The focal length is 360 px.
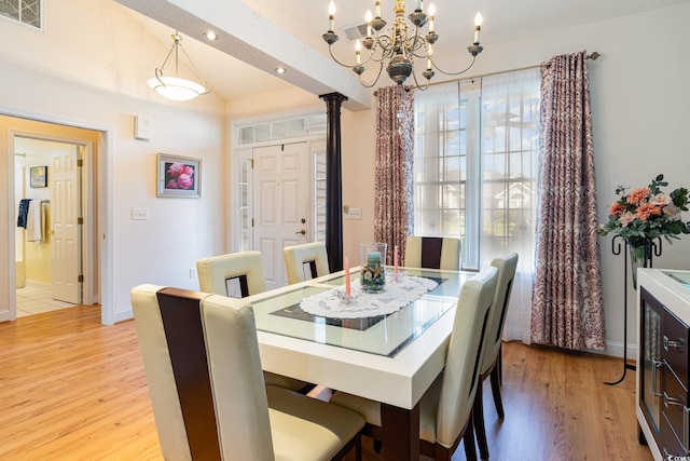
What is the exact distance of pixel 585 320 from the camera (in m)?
2.97

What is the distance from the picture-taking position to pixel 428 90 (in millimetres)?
3598

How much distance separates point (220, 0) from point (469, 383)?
2.53 meters

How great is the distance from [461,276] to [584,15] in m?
2.39

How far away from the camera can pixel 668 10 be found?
2746mm

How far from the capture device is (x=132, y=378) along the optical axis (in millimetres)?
2604

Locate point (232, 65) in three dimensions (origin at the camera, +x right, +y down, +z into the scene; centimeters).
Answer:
(-136, -200, 439)

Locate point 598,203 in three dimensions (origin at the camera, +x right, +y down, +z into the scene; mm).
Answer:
(2086, -221, 2982)

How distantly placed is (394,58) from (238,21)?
122 centimetres

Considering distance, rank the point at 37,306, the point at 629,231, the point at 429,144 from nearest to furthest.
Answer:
the point at 629,231 → the point at 429,144 → the point at 37,306

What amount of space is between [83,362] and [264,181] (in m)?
2.81

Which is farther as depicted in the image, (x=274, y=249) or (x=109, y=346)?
(x=274, y=249)

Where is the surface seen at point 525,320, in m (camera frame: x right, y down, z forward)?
(1.60, 0.79, 3.21)

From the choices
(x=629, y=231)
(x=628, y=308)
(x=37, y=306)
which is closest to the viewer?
(x=629, y=231)

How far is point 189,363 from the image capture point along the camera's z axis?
3.12 ft

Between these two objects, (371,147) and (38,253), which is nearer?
(371,147)

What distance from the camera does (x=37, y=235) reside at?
210 inches

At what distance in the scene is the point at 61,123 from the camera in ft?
11.4

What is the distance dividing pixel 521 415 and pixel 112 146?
14.3ft

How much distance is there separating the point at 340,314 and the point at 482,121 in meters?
2.63

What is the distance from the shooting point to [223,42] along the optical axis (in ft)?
8.09

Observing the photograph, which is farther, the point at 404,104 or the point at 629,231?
the point at 404,104

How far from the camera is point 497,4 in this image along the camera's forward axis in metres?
2.89
